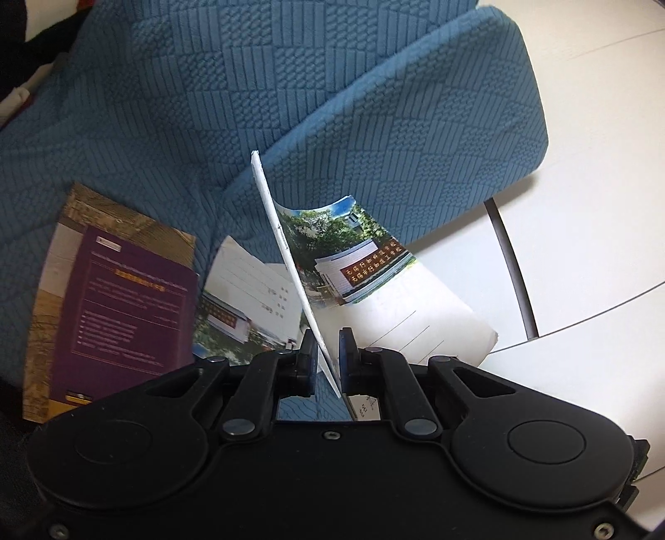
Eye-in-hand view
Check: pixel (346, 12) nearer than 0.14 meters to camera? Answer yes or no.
no
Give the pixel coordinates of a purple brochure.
(124, 299)
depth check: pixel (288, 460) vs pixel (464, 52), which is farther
It's pixel (464, 52).
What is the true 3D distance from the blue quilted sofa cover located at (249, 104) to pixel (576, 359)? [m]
I get 0.703 meters.
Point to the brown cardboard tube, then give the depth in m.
I can't find the brown cardboard tube in this picture.
